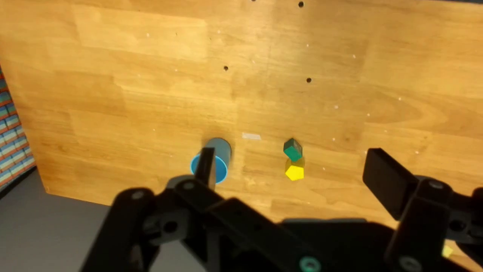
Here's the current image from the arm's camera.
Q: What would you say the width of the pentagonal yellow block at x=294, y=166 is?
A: 37 millimeters
